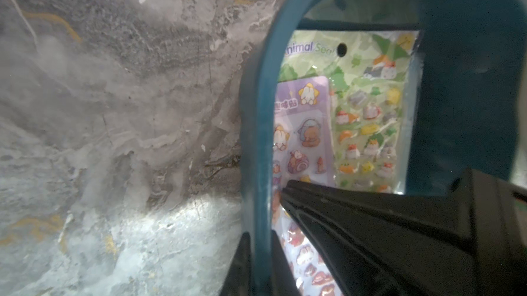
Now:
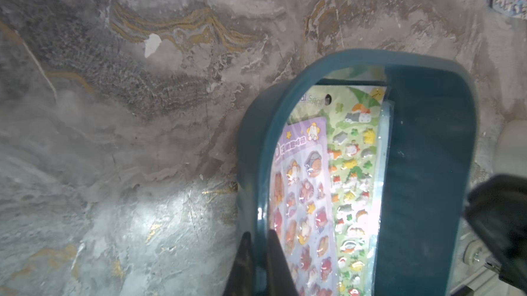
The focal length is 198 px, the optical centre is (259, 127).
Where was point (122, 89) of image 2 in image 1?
[113, 39]
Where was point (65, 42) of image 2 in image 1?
out of view
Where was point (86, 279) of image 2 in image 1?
[75, 254]
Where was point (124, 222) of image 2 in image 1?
[117, 193]
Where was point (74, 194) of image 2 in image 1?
[60, 158]
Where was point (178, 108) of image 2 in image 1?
[177, 66]
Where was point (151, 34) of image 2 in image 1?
out of view
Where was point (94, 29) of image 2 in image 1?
out of view
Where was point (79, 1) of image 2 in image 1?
out of view
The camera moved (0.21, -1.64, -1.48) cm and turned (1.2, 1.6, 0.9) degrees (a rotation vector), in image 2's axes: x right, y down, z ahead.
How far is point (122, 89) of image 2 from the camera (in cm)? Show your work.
Same point in image 1: (113, 39)
Lens distortion: small
Corrected for the turn = (113, 39) rotated by (-1.2, -1.6, -0.9) degrees = (104, 44)
Parallax in y = 44 − 89 = -45 px
Pixels from centre = 44 − 127 = -83 px
Depth = (focal length × move down − pixels from centre × move ahead) / parallax = (198 × (-1.64) − (-83) × (-1.48)) / (-45) = (-324.72 − 122.84) / (-45) = -447.56 / (-45) = 9.9 cm
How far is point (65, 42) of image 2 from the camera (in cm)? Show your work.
Same point in image 1: out of view, so can't triangulate
Estimated depth ≈ 9.4 cm
